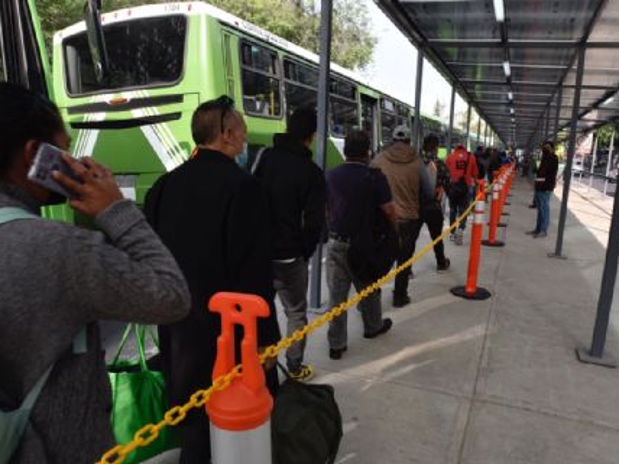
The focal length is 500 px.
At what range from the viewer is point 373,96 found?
1278 centimetres

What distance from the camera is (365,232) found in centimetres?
391

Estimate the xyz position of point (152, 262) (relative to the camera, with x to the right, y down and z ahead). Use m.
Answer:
(-0.39, 0.08, 1.25)

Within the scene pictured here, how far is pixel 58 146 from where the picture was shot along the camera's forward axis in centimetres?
127

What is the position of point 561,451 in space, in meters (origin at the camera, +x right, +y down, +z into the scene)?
(1.47, 1.28, 2.89)

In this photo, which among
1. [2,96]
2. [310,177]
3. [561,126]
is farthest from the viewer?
[561,126]

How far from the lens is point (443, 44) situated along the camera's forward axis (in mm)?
7409

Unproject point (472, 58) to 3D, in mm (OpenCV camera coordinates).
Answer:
(2815, -3001, 8604)

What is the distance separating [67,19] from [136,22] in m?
11.7

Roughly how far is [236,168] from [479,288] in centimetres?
468

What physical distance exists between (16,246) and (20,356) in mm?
250

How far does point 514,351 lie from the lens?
4.24 metres

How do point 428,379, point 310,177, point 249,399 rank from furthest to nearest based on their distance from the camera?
point 428,379 > point 310,177 > point 249,399

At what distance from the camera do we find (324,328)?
4618 mm

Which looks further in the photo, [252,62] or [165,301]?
[252,62]

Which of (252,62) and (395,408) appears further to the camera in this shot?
(252,62)

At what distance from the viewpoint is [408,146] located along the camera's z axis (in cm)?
502

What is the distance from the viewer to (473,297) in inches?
222

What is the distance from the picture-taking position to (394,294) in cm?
541

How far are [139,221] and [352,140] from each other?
2880 mm

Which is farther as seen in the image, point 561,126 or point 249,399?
point 561,126

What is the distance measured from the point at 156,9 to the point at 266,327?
623cm

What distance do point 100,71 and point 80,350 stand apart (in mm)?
3762
